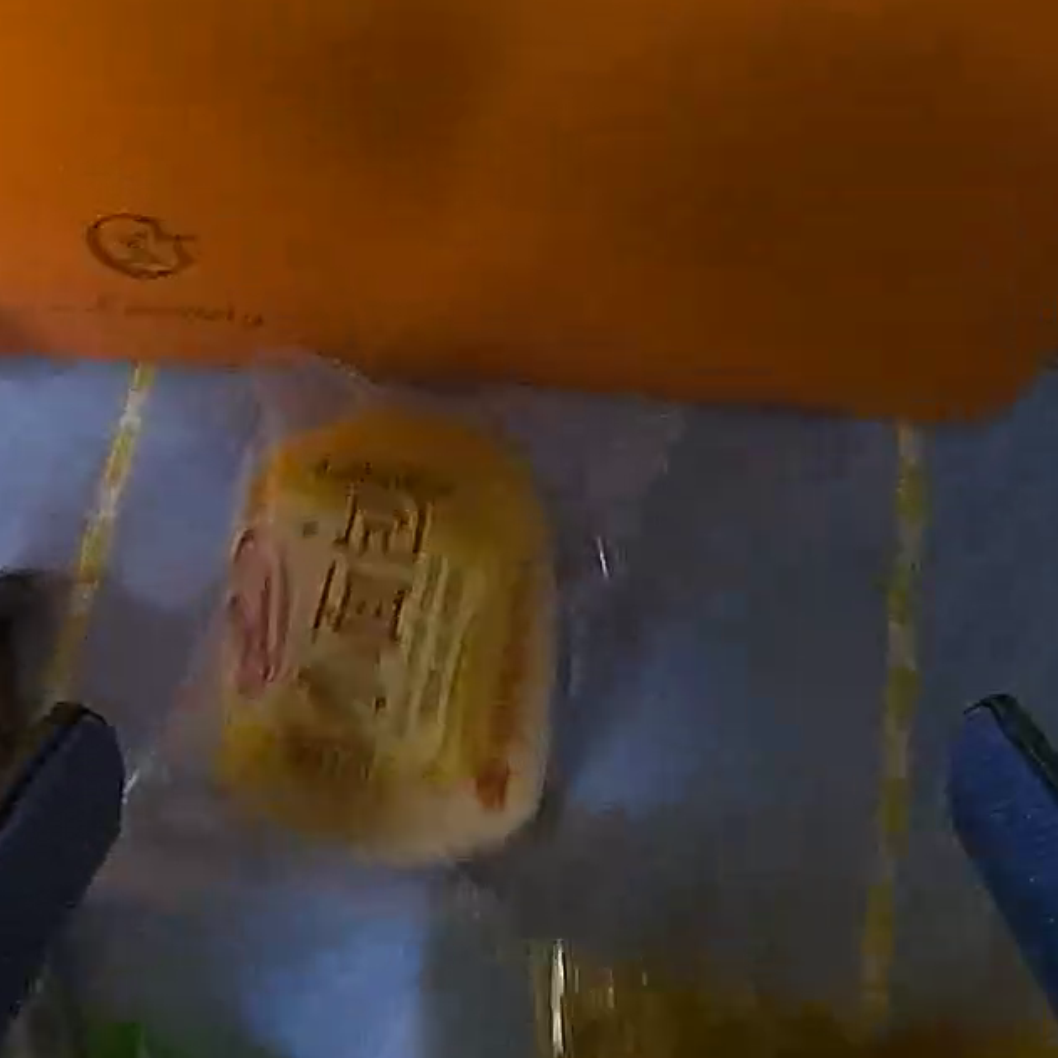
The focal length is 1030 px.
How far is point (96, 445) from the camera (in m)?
0.195
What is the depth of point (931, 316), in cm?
16.5
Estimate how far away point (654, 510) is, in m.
0.191
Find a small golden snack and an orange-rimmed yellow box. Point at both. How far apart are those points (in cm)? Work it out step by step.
Small golden snack: at (388, 574), depth ≈ 14.9 cm
Orange-rimmed yellow box: at (426, 126), depth ≈ 13.5 cm
Gap in the image plane ≈ 6.2 cm
Depth gap = 14.9 - 13.5 = 1.4 cm
Straight-line distance = √(gap in the image plane² + depth gap²) = √(6.2² + 1.4²) = 6.4 cm
